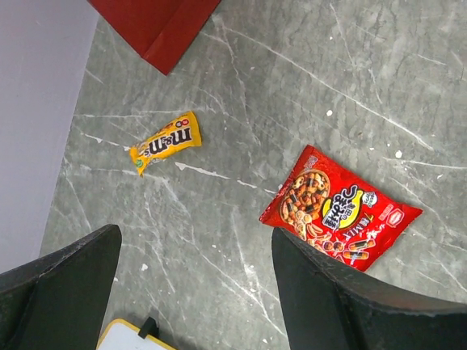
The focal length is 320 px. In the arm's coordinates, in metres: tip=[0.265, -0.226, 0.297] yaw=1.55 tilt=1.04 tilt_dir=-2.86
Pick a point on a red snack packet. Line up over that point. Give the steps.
Red snack packet: at (324, 204)
Where the gripper would land: (311, 230)
Gap right in the image ≈ 0.015 m
Gap up in the image ≈ 0.030 m
Image right, in the arm's axes = (cos(yaw), sin(yaw)) = (cos(1.55), sin(1.55)) = (0.021, 1.000)
Image up, in the arm's axes = (-sin(yaw), cos(yaw)) = (-1.000, 0.021)
Move = gap right · image right + gap up · image up = 0.015 · (0.021, 1.000) + 0.030 · (-1.000, 0.021) = (-0.030, 0.016) m
Goal = tip + move = (0.265, -0.226) + (-0.030, 0.016) = (0.235, -0.210) m
Distance to move = √((-0.030)² + 0.016²) = 0.034 m
Lined up to begin with (within 0.02 m)? 0.034 ≥ 0.02, so no
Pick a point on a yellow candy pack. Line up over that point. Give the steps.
Yellow candy pack: at (180, 135)
Where the gripper would land: (311, 230)
Gap right in the image ≈ -0.188 m
Gap up in the image ≈ 0.141 m
Image right, in the arm's axes = (cos(yaw), sin(yaw)) = (cos(1.55), sin(1.55)) = (0.021, 1.000)
Image up, in the arm's axes = (-sin(yaw), cos(yaw)) = (-1.000, 0.021)
Move = gap right · image right + gap up · image up = -0.188 · (0.021, 1.000) + 0.141 · (-1.000, 0.021) = (-0.145, -0.185) m
Goal = tip + move = (0.265, -0.226) + (-0.145, -0.185) = (0.120, -0.411) m
Distance to move = √((-0.145)² + (-0.185)²) = 0.235 m
Lined up to begin with (within 0.02 m)? 0.235 ≥ 0.02, so no
